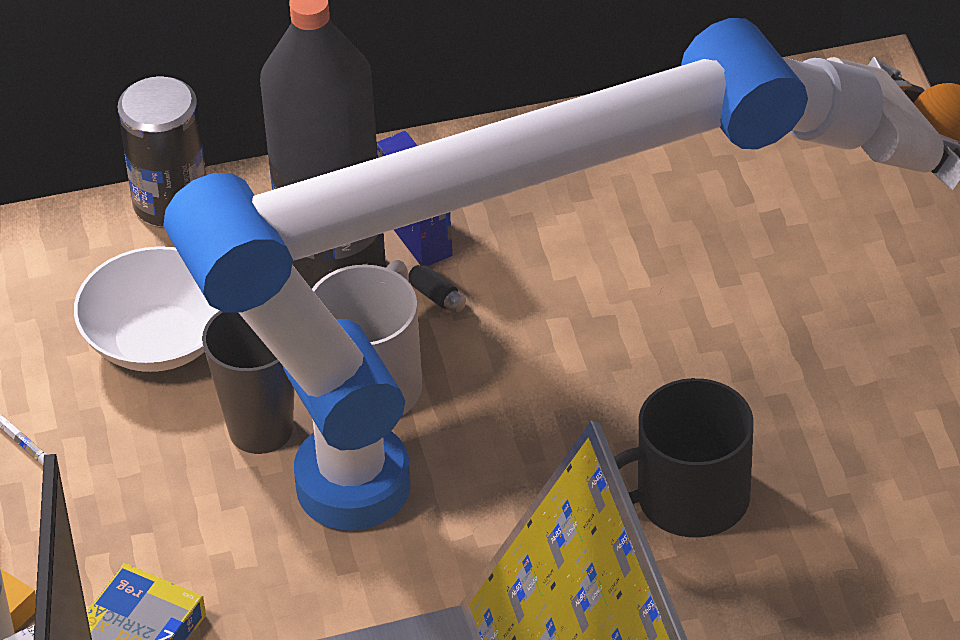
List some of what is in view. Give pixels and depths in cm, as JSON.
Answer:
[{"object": "cup", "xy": [248, 385], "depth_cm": 260.7}, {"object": "plug", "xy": [436, 288], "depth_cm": 277.2}]

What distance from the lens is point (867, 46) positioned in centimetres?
298.3

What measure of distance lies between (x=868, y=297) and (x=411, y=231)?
38.5cm

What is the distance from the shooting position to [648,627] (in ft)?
7.68

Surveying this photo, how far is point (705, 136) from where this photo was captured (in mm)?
2912

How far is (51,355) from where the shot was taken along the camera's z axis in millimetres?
2761

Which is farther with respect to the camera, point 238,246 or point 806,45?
point 806,45

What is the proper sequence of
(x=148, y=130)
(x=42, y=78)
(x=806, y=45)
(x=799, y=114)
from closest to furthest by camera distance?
(x=799, y=114)
(x=148, y=130)
(x=42, y=78)
(x=806, y=45)

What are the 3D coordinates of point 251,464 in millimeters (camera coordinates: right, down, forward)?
(-183, 116, 2675)

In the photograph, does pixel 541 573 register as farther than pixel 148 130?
No

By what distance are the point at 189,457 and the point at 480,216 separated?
0.35 metres

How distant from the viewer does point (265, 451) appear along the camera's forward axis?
2680mm

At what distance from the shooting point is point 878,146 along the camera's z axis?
2594 millimetres

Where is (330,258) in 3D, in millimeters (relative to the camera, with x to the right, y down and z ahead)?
(-122, -50, 2730)

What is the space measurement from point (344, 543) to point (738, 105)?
46.5 centimetres

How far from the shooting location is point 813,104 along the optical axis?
255.3 centimetres

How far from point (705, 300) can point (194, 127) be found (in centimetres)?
45.0

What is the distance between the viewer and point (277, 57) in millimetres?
2614
